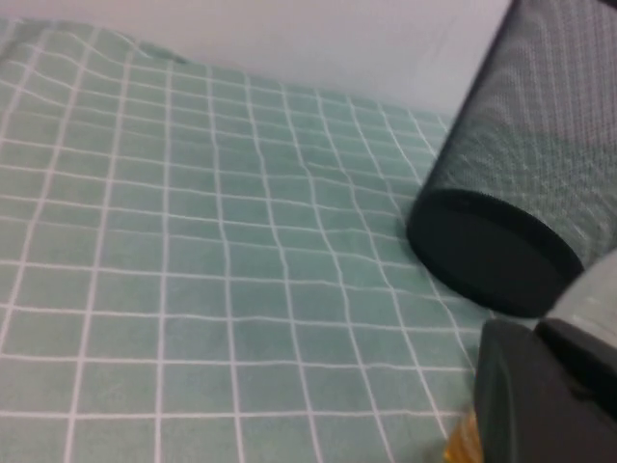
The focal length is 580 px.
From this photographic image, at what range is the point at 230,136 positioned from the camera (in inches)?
23.92

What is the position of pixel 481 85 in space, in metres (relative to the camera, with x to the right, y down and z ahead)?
(0.142, -0.125, 0.473)

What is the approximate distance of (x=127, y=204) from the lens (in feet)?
1.57

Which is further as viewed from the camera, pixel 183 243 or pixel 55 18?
pixel 55 18

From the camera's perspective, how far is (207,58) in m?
0.72

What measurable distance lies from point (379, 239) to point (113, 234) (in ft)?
0.77

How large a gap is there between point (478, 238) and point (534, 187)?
64mm

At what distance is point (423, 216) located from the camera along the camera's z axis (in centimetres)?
53.8

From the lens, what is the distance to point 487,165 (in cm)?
49.6

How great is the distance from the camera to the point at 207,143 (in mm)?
585

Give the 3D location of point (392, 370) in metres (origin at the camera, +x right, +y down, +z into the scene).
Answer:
(0.063, 0.094, 0.418)

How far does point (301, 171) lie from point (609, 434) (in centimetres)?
53.3

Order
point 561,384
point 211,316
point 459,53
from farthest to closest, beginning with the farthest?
point 459,53 > point 211,316 > point 561,384

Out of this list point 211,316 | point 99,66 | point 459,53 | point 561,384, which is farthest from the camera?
point 459,53

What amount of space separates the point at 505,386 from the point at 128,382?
0.31m

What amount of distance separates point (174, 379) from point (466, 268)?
0.27 m

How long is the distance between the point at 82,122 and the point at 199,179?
12.6cm

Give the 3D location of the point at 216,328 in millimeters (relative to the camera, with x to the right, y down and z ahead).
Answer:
(-61, 62, 404)

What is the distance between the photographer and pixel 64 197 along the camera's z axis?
0.46 metres

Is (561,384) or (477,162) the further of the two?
(477,162)

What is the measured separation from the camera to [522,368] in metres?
0.09

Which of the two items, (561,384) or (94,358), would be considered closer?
(561,384)

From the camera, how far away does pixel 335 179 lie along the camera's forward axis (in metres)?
0.60
